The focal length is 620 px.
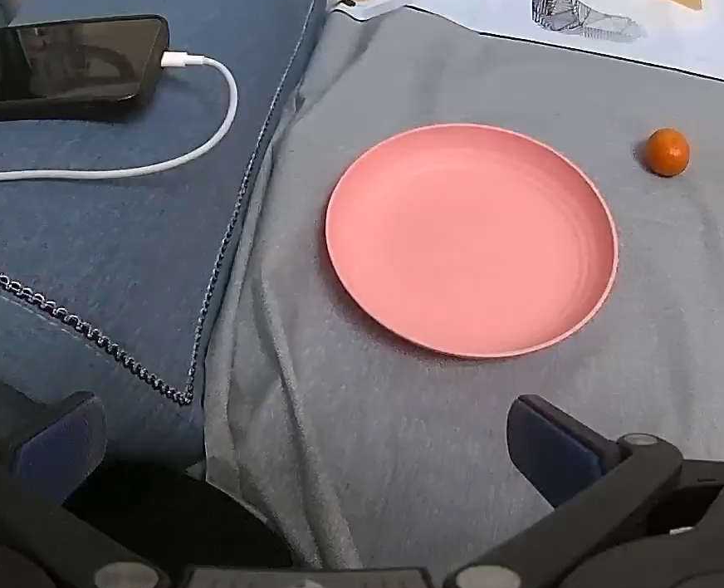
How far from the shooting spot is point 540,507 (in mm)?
331

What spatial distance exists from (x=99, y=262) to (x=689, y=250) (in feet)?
1.32

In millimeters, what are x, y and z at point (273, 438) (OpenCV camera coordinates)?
(-49, 82, 341)

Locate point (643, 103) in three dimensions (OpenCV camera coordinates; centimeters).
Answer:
(26.6, -17.1, 51.4)

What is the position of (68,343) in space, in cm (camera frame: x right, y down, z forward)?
(-12.7, 2.3, 24.7)

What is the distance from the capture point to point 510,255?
0.42 m

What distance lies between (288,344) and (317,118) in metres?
0.20

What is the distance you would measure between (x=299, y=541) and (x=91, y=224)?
200mm

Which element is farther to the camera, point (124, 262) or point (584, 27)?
point (584, 27)

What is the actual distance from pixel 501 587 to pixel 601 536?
0.02 metres

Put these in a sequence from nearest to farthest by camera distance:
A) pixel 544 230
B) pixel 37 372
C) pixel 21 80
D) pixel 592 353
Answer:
pixel 37 372
pixel 21 80
pixel 592 353
pixel 544 230

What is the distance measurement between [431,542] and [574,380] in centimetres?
13.5

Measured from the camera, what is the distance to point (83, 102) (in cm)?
28.2

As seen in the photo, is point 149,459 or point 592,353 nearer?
point 149,459

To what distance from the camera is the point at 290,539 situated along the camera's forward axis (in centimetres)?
32.3

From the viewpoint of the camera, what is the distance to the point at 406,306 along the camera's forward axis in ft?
1.30

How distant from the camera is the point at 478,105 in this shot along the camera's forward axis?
20.12 inches

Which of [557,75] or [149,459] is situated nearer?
[149,459]

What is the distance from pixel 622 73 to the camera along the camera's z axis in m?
0.54

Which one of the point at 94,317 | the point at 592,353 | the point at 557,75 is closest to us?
the point at 94,317

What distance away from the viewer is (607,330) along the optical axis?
39.0cm

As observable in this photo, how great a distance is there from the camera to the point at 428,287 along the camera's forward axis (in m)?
0.41

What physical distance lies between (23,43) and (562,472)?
35.3cm
